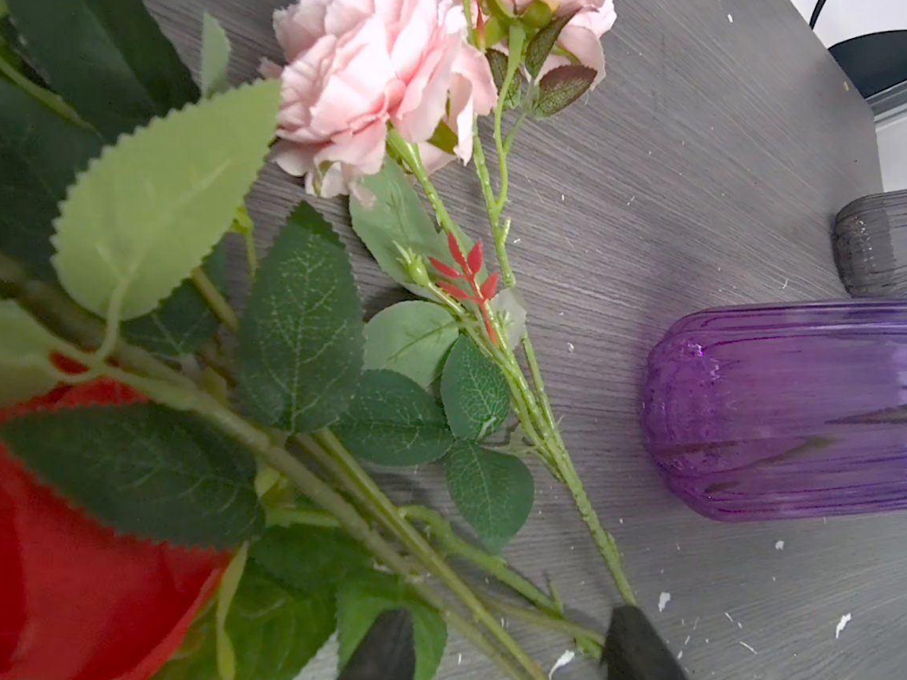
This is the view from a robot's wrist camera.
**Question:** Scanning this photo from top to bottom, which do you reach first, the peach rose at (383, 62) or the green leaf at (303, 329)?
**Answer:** the peach rose

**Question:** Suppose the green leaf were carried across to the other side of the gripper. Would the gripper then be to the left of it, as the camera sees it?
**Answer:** yes

